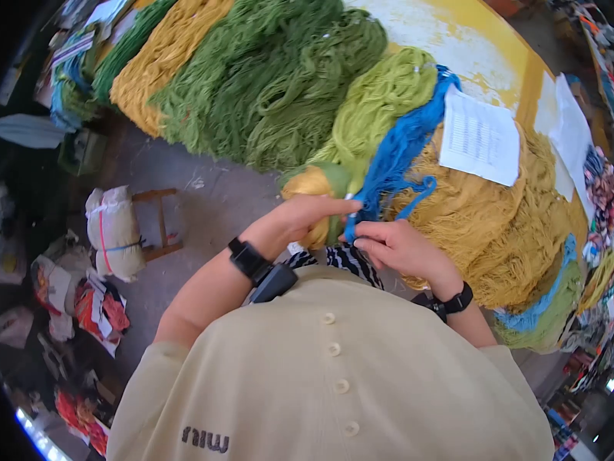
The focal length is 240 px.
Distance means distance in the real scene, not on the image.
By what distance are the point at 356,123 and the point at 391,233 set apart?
310mm

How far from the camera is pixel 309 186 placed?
0.331 meters

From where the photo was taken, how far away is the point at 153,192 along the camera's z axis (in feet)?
3.268

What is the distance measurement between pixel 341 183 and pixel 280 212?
9.8 cm

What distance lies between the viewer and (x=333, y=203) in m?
0.326

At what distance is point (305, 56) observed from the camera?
41.7cm

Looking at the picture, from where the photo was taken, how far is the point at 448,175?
0.486 metres

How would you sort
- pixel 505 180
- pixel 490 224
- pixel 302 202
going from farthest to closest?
1. pixel 490 224
2. pixel 505 180
3. pixel 302 202

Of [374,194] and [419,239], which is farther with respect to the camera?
[374,194]

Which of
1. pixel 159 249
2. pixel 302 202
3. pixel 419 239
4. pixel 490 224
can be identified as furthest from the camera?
pixel 159 249

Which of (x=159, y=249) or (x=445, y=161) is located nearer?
(x=445, y=161)

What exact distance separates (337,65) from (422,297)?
495 mm

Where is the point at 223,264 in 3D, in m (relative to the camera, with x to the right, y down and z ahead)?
(-0.110, 0.044, 0.296)

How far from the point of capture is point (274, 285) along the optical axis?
11.92 inches

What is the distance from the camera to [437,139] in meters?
0.485

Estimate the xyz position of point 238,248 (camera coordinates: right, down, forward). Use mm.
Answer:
(-91, 23, 304)

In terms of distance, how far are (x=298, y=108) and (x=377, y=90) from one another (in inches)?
7.91

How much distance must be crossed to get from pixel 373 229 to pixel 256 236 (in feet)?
0.526

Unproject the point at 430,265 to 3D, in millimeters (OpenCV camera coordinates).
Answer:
(159, 46, 275)

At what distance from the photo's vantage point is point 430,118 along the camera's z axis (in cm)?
48.5

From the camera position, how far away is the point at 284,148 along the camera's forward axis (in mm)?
488

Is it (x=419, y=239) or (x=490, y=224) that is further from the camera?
(x=490, y=224)

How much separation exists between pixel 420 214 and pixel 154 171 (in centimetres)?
136.3
